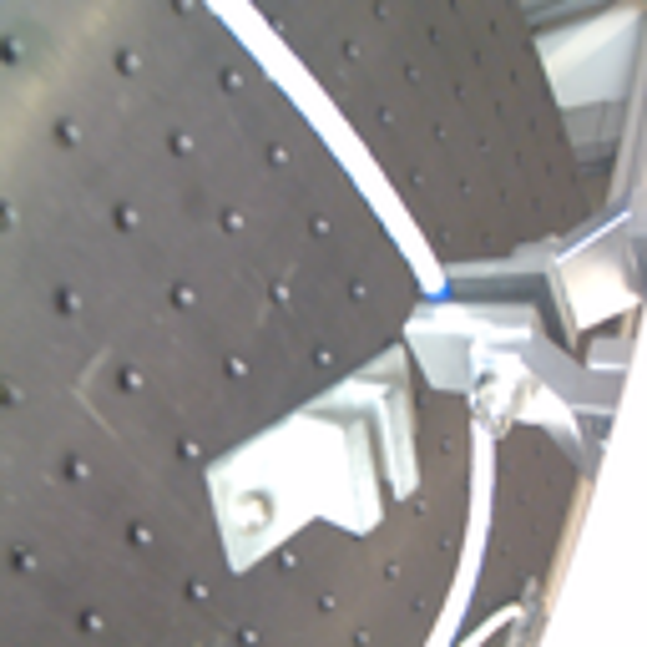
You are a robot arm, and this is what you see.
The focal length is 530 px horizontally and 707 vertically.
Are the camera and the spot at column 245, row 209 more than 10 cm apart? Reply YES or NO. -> YES
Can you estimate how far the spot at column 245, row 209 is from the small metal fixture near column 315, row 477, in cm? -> 7.1 cm
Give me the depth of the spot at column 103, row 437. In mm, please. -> 141 mm
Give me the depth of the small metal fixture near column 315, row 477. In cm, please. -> 17.7 cm
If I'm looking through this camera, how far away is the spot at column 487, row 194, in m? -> 0.251 m
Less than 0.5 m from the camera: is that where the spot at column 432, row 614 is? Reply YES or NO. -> YES
